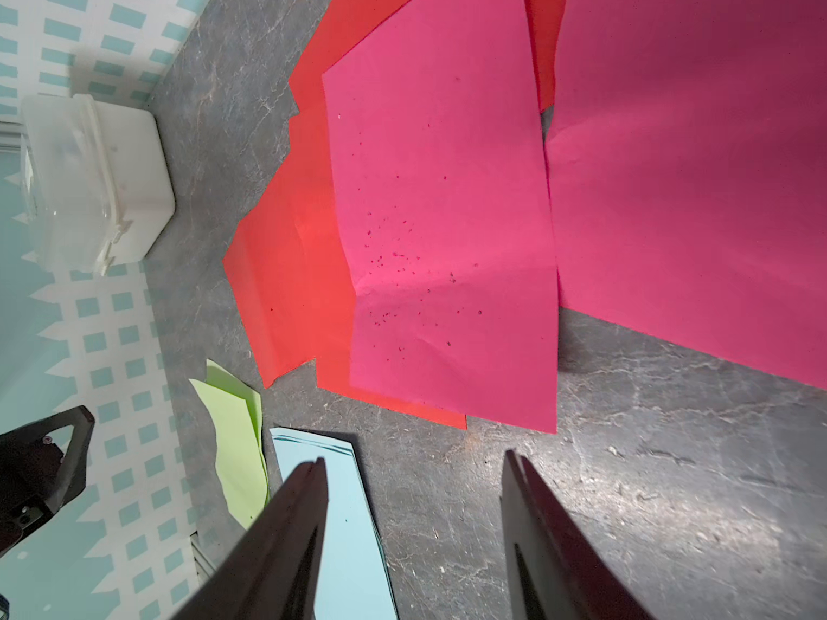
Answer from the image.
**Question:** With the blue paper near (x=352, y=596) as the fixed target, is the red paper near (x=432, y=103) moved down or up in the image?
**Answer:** Down.

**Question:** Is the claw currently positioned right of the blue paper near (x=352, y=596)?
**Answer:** Yes.

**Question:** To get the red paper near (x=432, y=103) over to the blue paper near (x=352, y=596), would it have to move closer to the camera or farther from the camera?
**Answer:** Farther.

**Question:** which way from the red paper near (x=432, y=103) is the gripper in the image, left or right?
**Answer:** Left.

